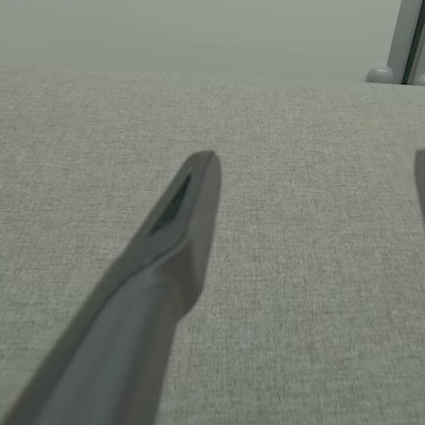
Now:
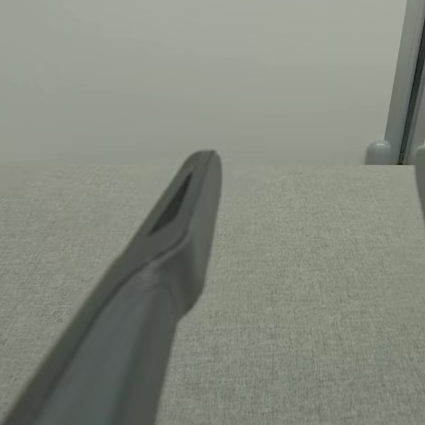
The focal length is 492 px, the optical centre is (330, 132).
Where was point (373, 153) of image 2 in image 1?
[375, 75]
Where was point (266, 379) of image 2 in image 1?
[246, 309]
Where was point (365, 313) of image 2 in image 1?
[369, 237]
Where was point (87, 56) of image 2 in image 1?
out of view
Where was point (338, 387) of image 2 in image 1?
[335, 322]
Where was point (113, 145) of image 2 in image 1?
[91, 58]
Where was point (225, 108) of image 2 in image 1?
[214, 22]
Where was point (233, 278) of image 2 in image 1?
hidden
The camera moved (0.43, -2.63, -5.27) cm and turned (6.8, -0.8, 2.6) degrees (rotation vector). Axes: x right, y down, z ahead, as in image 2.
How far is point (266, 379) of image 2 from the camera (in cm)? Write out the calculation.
Match in image 1: (246, 309)
Lens distortion: small
Without the rotation = (246, 309) rotated by (-6.8, 0.8, -2.6) degrees = (259, 381)
Parallax in x = 259 − 266 = -7 px, too small to triangulate
Depth ≈ 22.7 cm
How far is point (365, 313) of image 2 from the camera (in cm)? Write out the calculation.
Match in image 1: (369, 237)
Lens distortion: small
Without the rotation = (369, 237) rotated by (-6.8, 0.8, -2.6) degrees = (384, 298)
Parallax in x = 384 − 365 = 19 px
Pixels from centre = 384 − 330 = 54 px
Depth = (focal length × move right − pixels from centre × move ahead) / parallax = (492 × 0.43 − 54 × (-5.27)) / 19 = (211.56 − (-284.58)) / 19 = 496.14 / 19 = 26.1 cm
